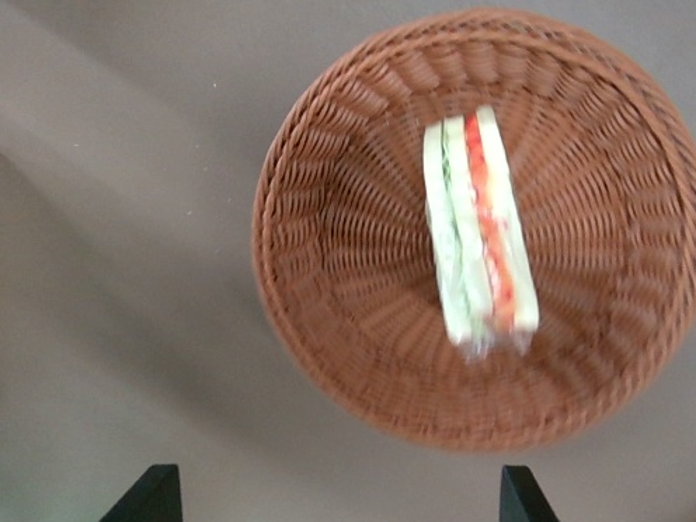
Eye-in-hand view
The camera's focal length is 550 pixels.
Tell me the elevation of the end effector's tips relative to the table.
0.27 m
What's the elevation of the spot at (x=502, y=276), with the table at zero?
0.11 m
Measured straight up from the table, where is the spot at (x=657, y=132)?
0.06 m
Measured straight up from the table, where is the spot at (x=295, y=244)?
0.03 m
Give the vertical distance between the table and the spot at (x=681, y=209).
0.05 m
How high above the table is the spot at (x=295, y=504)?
0.00 m
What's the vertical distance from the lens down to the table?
0.40 m
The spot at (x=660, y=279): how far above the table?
0.04 m
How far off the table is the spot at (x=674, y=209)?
0.05 m
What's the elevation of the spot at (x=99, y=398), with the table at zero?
0.00 m
